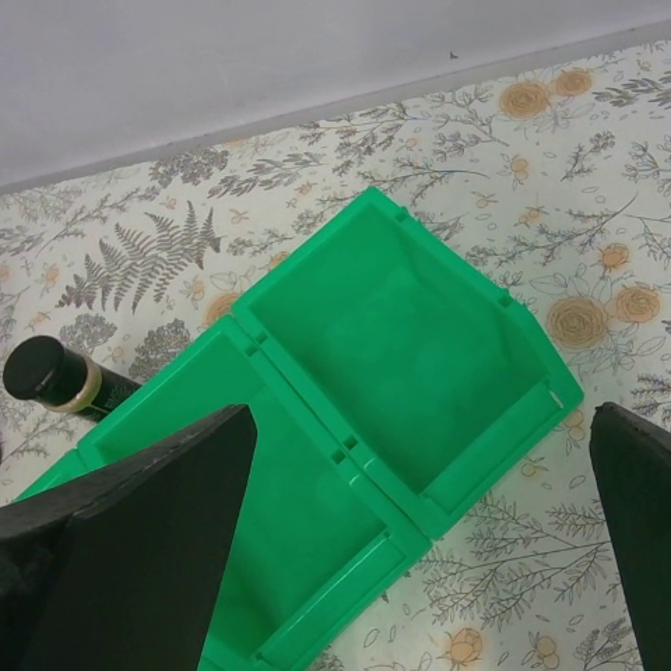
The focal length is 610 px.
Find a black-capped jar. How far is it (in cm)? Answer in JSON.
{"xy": [52, 376], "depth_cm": 35.5}
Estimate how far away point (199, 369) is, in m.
0.373
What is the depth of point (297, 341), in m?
0.417
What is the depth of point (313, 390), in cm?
33.5
